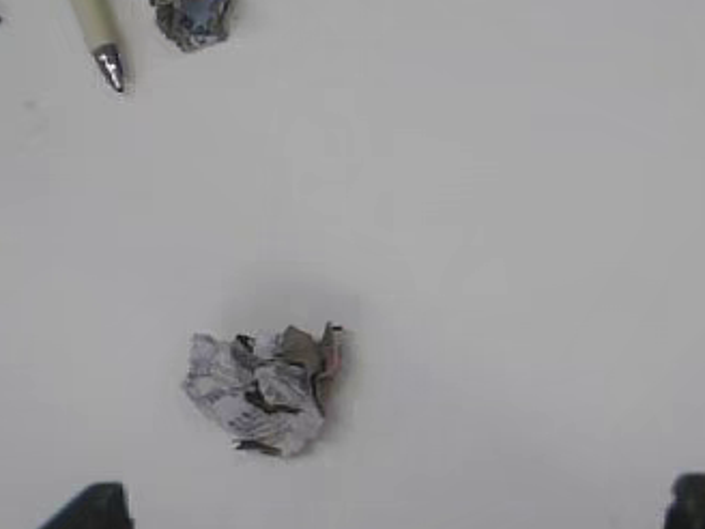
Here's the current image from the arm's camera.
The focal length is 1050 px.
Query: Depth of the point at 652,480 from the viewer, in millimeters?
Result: ~322 mm.
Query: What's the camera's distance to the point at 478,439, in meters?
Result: ~0.334 m.
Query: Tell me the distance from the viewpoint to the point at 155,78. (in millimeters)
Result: ~383 mm.
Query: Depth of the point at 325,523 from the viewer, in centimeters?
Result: ~33.7 cm.
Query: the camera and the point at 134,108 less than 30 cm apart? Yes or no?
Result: No.
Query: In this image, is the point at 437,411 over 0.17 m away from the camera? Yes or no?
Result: Yes.
